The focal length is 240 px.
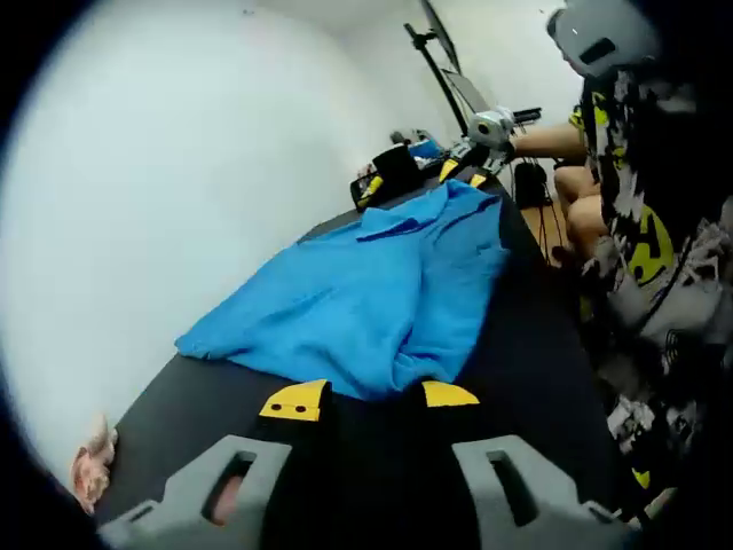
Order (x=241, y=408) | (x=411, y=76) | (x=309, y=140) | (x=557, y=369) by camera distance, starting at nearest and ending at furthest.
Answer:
(x=557, y=369), (x=241, y=408), (x=309, y=140), (x=411, y=76)

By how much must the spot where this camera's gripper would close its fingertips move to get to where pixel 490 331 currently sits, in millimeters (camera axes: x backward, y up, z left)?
(-4, 18, -72)

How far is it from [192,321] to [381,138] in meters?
1.922

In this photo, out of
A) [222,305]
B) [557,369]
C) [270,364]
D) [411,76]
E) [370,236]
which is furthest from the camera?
[411,76]

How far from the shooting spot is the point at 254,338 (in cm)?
25.6

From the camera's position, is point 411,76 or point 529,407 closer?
point 529,407

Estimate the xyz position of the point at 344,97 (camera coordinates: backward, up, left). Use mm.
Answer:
(-1411, 1301, 204)

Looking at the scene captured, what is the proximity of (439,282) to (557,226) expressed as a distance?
1.887 metres

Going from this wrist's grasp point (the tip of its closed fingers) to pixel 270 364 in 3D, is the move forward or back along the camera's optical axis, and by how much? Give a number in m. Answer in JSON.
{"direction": "forward", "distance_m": 0.073}

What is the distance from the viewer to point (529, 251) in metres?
0.172

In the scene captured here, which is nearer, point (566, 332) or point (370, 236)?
point (566, 332)

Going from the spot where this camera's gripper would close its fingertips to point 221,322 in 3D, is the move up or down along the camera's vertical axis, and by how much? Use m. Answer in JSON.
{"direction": "down", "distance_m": 0.036}

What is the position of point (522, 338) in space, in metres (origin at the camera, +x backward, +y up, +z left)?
(-0.111, -0.034, -0.082)

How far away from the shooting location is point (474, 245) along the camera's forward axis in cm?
21.7

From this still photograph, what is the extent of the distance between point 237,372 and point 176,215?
53.4 cm

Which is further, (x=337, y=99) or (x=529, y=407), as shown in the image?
(x=337, y=99)

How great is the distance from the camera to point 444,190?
39.6 centimetres

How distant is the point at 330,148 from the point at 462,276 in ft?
4.039

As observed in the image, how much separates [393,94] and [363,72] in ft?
1.369

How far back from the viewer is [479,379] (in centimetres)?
10.5

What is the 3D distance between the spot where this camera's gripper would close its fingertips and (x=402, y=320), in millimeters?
45

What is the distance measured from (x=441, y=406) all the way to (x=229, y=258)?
71.0 centimetres

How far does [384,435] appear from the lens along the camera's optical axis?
0.103m

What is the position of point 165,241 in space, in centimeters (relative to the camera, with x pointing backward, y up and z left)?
(-45.3, 9.2, 53.4)

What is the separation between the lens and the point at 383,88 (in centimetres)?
190.7

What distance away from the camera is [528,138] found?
1.336 ft

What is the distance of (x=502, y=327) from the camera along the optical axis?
0.127 metres
